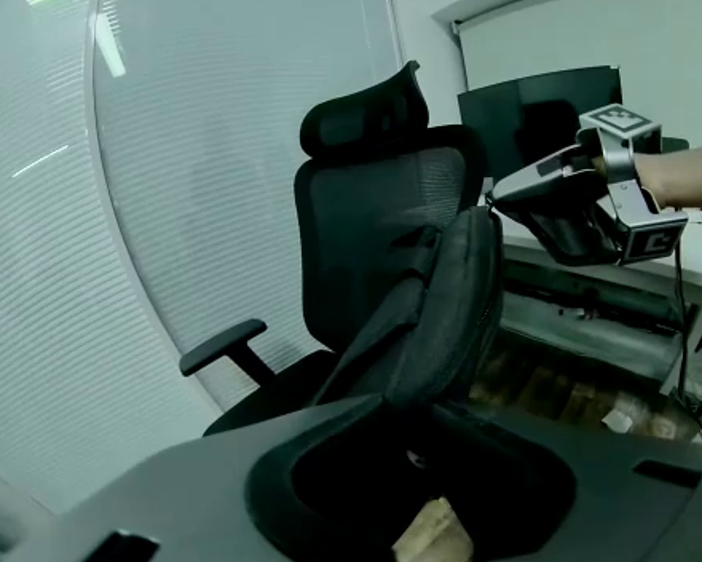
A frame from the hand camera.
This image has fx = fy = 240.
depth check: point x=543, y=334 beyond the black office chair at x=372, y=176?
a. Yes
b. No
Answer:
a. Yes
